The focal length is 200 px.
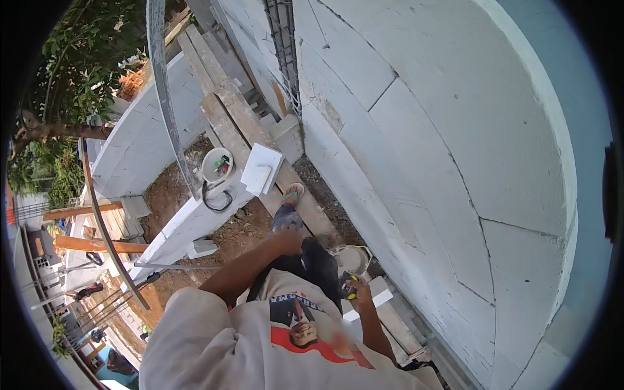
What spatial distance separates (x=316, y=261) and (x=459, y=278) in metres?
0.588

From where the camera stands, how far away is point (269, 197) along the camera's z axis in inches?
51.21

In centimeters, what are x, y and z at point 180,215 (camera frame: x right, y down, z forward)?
(-113.5, 18.7, 143.6)

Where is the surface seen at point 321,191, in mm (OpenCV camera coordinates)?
(121, -40, 3022)

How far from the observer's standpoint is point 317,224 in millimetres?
1323

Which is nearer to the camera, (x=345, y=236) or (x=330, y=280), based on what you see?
(x=330, y=280)

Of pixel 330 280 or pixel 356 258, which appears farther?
pixel 356 258

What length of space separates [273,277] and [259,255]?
3.11 inches

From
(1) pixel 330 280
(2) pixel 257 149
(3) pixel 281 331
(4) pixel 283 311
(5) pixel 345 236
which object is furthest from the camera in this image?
(5) pixel 345 236

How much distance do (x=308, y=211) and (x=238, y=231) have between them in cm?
229.6

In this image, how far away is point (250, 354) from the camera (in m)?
0.164

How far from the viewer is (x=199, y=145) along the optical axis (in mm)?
3046

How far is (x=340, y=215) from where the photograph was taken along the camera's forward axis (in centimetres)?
303.7

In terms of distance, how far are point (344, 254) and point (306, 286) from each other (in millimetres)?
814

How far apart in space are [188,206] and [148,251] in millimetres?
847

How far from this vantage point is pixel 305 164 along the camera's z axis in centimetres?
301.6

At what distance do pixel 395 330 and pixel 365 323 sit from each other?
4.667 feet

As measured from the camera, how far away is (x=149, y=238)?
313.6 centimetres

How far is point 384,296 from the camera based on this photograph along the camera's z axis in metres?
1.182

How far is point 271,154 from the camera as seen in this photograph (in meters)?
1.145

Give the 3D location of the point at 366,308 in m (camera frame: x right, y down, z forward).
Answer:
(0.167, 0.357, 0.535)

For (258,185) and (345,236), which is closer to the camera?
(258,185)

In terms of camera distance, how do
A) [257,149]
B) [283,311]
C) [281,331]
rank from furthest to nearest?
1. [257,149]
2. [283,311]
3. [281,331]
